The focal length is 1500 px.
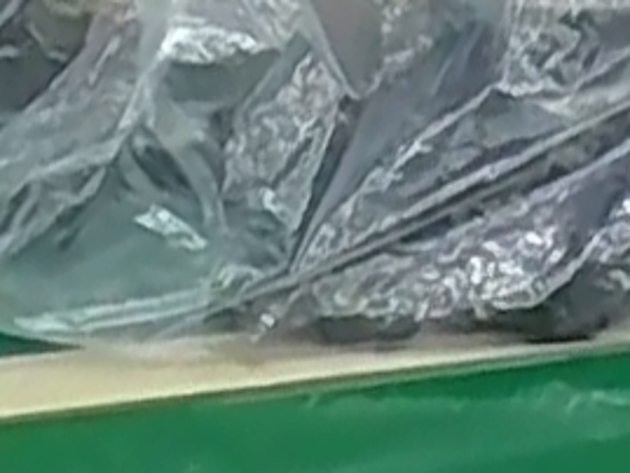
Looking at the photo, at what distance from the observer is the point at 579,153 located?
81.5 cm

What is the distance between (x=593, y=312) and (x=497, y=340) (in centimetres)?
5.2

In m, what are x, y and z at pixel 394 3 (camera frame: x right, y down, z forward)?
(0.040, -0.118, 0.762)

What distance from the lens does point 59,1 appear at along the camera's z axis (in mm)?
771

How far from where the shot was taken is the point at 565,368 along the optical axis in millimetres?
762

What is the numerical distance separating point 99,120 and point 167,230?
6.1 centimetres

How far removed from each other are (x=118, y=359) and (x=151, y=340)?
0.017 metres

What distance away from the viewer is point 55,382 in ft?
2.324

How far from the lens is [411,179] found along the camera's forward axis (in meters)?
0.748

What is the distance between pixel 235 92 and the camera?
2.338 feet

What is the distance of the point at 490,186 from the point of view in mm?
774

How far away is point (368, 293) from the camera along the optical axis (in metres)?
0.736

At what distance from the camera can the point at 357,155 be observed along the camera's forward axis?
0.721 m

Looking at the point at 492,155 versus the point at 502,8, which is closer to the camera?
the point at 492,155

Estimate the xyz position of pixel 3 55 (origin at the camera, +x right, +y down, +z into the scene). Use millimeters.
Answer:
(-156, -92, 783)

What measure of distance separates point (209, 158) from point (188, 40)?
0.054m

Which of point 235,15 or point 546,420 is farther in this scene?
point 546,420

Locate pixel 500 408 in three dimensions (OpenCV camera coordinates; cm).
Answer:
(9.6, 8.9, 77.7)

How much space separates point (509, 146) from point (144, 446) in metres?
0.230

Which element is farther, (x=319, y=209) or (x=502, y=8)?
(x=502, y=8)
